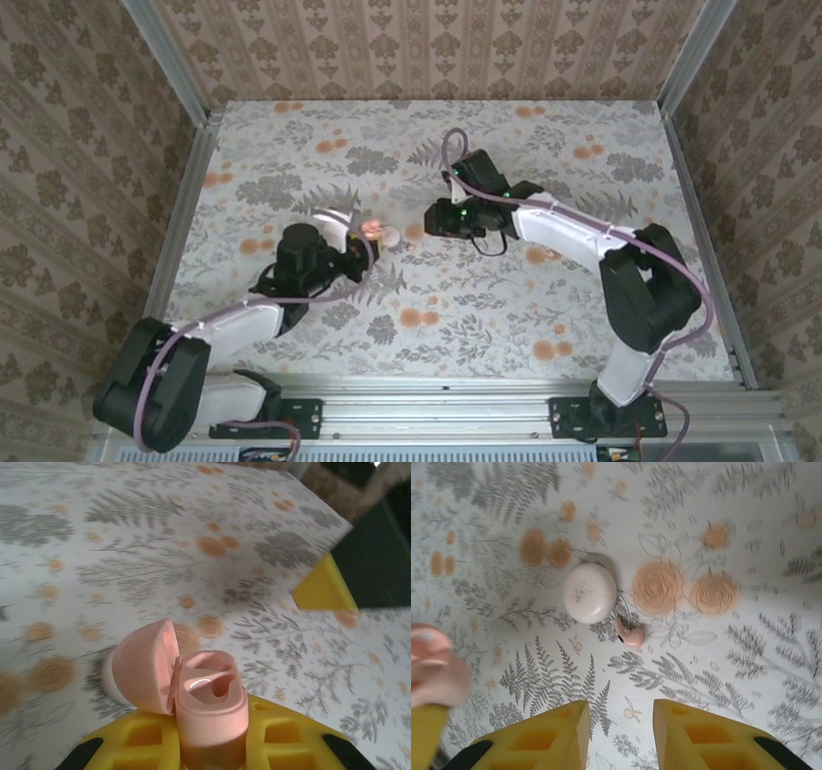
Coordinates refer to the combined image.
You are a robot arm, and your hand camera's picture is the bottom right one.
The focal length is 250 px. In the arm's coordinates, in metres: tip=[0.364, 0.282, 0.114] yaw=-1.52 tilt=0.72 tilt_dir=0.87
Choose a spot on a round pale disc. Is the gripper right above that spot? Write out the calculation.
Round pale disc: pixel (590, 593)
Spot straight below the gripper: (694, 668)
Error right in the picture: about -0.073 m
Error up in the picture: about 0.057 m
Picture right, in the arm's axes = (cos(yaw), sin(yaw)) = (cos(-1.52), sin(-1.52)) = (0.051, -0.999)
Picture up, in the arm's axes = (-sin(yaw), cos(yaw)) = (0.999, 0.051)
Move = error right * picture right + error up * picture up = -0.073 * (0.051, -0.999) + 0.057 * (0.999, 0.051) = (0.053, 0.076) m
New position = tip + move = (0.364, 0.282) + (0.053, 0.076) = (0.417, 0.358) m
Length of the move = sqrt(0.053^2 + 0.076^2) = 0.093 m
Lined up (within 0.02 m)? 0.093 >= 0.02, so no
